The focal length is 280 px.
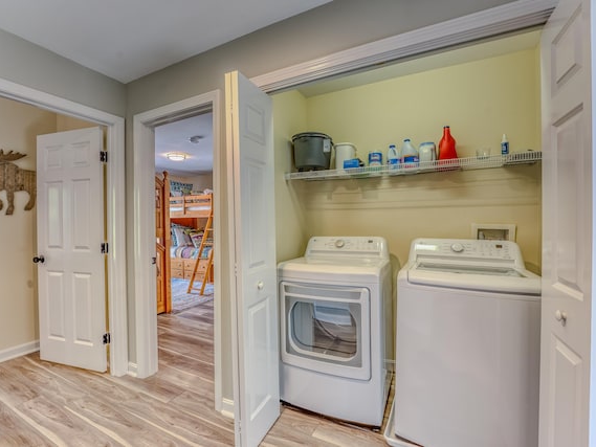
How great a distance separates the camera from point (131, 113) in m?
2.30

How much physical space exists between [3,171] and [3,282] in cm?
102

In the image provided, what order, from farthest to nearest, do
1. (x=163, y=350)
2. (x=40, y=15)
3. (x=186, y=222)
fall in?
(x=186, y=222) > (x=163, y=350) > (x=40, y=15)

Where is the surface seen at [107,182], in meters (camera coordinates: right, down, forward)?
(-1.56, -0.34, 2.31)

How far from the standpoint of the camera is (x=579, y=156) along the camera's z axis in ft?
2.86

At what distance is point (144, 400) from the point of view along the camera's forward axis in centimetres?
197

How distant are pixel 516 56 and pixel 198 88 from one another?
7.26 feet

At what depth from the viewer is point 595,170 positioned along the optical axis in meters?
0.79

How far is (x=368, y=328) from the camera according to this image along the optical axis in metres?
1.63

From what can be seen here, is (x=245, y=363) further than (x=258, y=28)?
No

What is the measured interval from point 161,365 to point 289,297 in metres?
1.49

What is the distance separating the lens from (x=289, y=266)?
6.09ft

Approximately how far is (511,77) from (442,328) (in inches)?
70.9

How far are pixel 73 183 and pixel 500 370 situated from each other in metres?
3.17

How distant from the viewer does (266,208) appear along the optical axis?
1.67 m

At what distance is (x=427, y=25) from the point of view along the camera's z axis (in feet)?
4.28

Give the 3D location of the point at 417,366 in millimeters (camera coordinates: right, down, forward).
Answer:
(623, 749, 1465)

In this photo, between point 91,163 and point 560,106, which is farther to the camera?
point 91,163

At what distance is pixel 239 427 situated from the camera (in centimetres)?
140

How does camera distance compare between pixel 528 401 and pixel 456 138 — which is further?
pixel 456 138

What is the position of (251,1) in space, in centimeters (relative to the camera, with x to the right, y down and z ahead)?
(-24, -118, 150)

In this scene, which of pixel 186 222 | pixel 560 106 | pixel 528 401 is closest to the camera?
pixel 560 106

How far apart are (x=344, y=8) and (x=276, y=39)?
42 centimetres
